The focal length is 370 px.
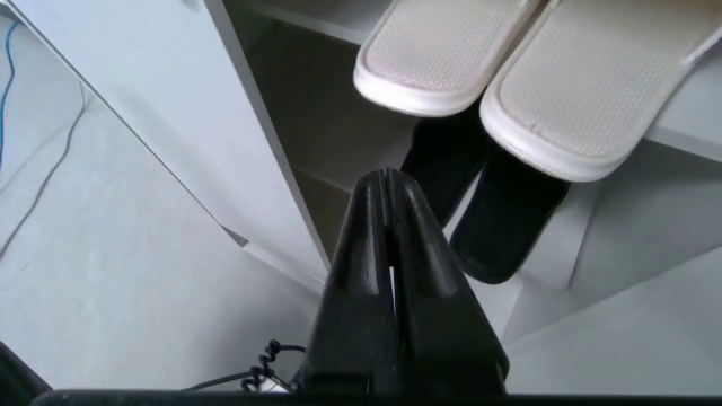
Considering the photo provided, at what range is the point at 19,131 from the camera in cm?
119.6

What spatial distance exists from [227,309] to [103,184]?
0.551m

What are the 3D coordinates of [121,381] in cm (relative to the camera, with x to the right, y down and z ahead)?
(-49.6, 38.6, 77.9)

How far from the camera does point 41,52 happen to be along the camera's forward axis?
4.459ft

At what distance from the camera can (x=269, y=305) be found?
807 mm

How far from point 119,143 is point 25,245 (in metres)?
0.353

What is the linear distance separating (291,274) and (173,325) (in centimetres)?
29.2

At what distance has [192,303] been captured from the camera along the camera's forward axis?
83.5cm

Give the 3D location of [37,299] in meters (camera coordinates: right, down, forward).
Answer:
(-0.764, 0.241, 0.890)

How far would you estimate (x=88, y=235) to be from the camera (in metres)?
0.953

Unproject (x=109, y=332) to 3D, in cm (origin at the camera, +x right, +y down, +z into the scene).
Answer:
(-55.2, 29.9, 82.9)

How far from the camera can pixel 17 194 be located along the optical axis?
41.36 inches

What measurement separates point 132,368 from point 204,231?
32.6cm

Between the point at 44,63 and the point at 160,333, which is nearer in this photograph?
the point at 160,333

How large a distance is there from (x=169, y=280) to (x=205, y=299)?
0.109m

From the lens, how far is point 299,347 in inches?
30.24

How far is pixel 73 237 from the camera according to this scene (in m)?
0.956

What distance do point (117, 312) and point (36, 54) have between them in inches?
44.55

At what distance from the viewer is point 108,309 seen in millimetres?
855

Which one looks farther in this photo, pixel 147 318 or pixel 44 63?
pixel 44 63

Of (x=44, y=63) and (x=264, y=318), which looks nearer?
(x=264, y=318)
